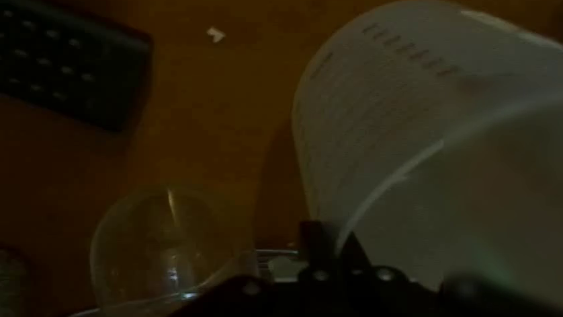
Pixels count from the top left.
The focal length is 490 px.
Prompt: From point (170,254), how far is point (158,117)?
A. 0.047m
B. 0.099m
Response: B

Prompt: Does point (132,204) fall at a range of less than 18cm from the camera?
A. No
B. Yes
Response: A

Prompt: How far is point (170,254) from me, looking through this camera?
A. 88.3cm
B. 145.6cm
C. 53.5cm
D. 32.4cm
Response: D

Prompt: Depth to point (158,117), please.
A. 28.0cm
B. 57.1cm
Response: A

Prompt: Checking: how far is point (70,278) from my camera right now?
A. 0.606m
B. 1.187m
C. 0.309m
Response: C

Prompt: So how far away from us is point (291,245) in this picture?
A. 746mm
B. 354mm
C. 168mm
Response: B

